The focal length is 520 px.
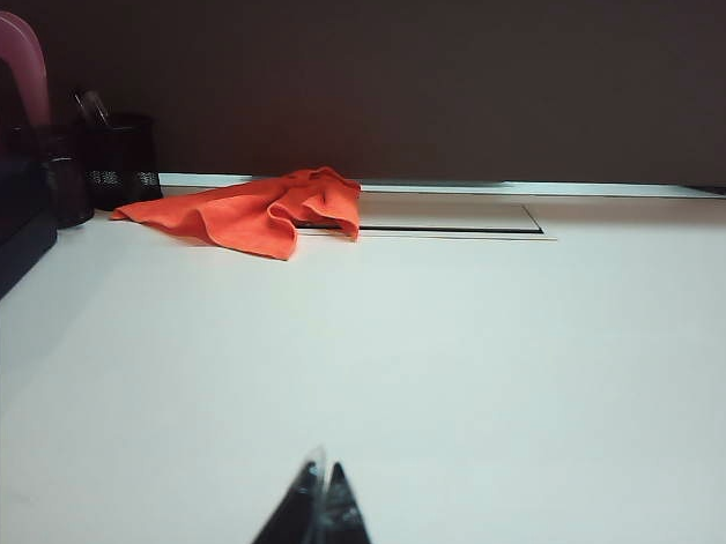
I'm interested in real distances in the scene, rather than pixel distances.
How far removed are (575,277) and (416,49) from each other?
0.321m

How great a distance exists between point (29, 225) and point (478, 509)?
45.7 centimetres

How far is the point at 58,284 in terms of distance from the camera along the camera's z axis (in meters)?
0.478

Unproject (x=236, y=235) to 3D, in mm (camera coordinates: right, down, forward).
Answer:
(-134, -39, 560)

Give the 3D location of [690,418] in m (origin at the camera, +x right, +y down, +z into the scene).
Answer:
(0.213, 0.095, 0.338)

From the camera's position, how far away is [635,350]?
403 mm

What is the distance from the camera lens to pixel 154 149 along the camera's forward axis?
0.652 metres

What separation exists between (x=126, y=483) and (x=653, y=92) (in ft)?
2.254

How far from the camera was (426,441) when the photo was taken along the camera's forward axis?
1.037ft

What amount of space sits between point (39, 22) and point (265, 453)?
0.580 meters

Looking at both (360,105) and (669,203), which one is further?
(669,203)

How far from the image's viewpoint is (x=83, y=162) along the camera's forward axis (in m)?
0.606

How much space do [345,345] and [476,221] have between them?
301mm

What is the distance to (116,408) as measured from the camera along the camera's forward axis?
1.110ft

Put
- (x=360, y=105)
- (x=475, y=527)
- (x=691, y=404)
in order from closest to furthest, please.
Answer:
(x=475, y=527)
(x=691, y=404)
(x=360, y=105)

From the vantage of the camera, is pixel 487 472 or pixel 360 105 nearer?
pixel 487 472

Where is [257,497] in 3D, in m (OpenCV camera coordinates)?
(-0.056, 0.120, 0.281)

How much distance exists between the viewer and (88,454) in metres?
0.305

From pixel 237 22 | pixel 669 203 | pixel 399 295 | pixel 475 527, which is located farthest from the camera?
pixel 669 203

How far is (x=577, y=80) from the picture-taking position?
0.634 metres

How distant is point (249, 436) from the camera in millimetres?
319

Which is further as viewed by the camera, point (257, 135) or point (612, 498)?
point (257, 135)

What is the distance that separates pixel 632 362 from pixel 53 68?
68.8cm
